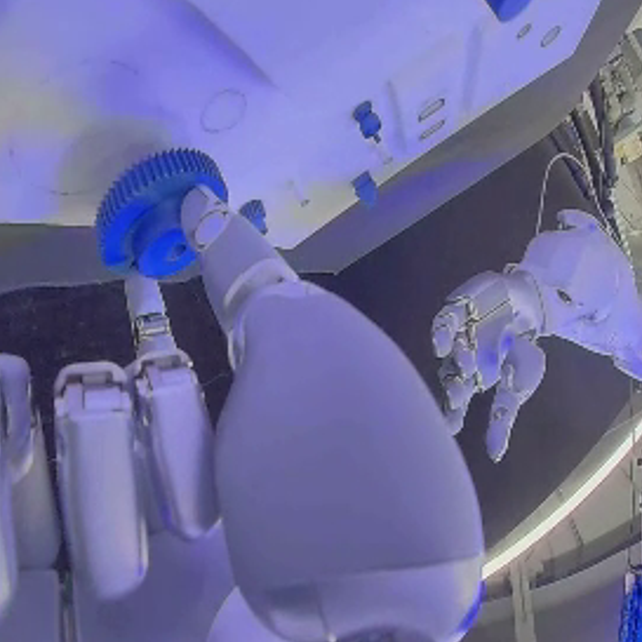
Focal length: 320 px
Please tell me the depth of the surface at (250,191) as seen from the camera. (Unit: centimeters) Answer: That's 22.2 cm.
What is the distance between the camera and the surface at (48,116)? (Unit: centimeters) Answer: Around 7.5 cm.
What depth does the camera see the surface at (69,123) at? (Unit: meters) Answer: Estimated at 0.085 m.
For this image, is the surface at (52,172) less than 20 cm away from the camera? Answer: yes
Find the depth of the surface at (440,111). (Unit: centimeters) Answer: Around 24.0 cm.
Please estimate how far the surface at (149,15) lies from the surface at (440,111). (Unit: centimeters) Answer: It comes to 23.4 cm.
